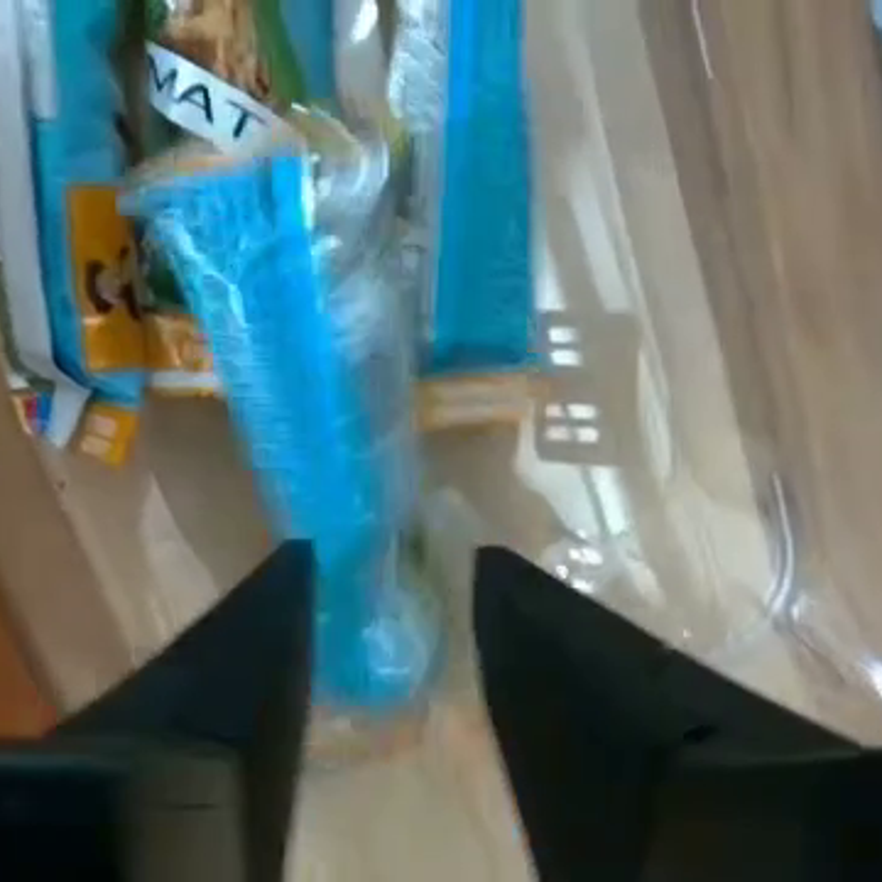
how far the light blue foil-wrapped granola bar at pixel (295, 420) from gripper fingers Something like 3.7cm.
